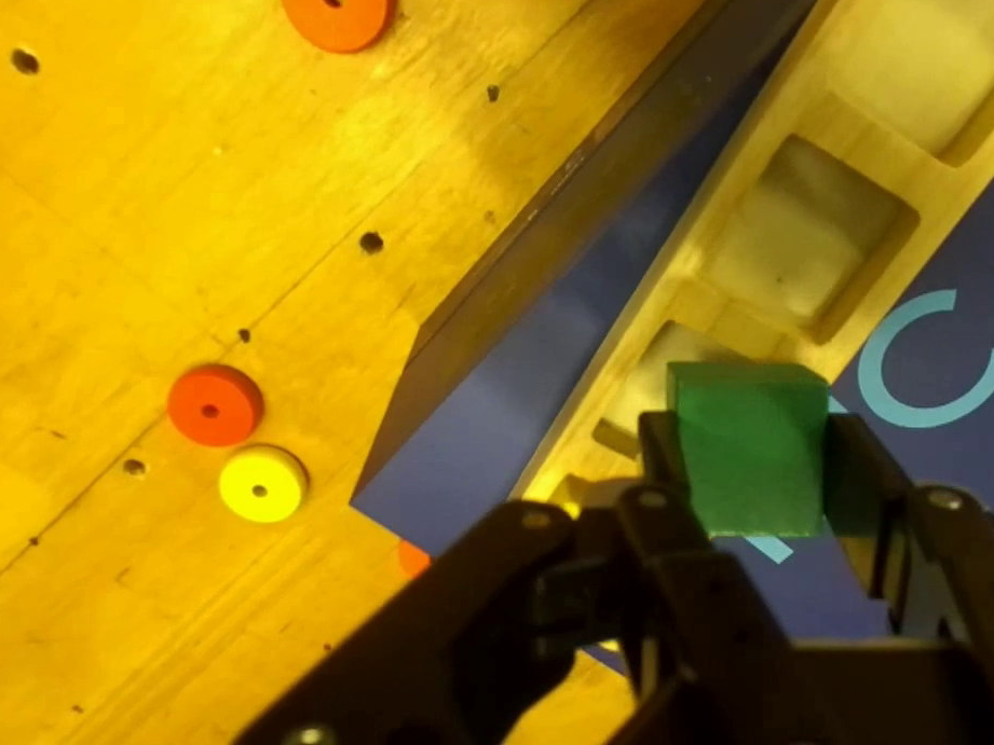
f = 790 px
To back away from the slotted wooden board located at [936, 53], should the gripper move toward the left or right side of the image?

left

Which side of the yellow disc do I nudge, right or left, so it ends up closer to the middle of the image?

left

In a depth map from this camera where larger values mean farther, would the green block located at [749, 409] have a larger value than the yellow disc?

no

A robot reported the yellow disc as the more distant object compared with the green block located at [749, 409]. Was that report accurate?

yes

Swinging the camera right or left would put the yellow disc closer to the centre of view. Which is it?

left

